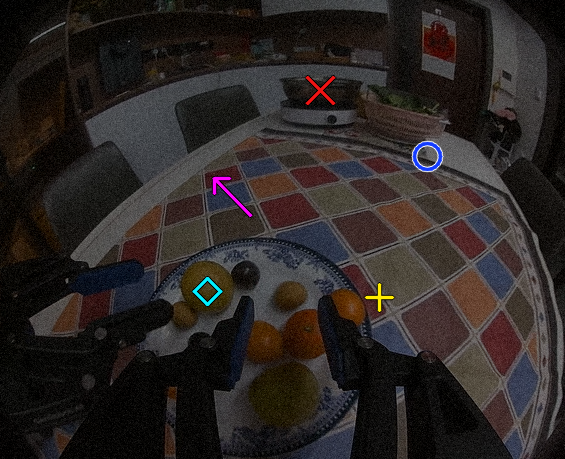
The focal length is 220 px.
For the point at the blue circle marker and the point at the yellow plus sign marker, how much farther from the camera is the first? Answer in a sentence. The gap is 244 millimetres.
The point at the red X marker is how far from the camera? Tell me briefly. Close to 465 millimetres.
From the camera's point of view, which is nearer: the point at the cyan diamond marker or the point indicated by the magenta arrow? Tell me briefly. Looks like the point at the cyan diamond marker.
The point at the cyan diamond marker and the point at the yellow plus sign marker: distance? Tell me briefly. About 163 millimetres apart.
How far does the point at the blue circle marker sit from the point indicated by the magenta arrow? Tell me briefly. About 512 millimetres, straight-line.
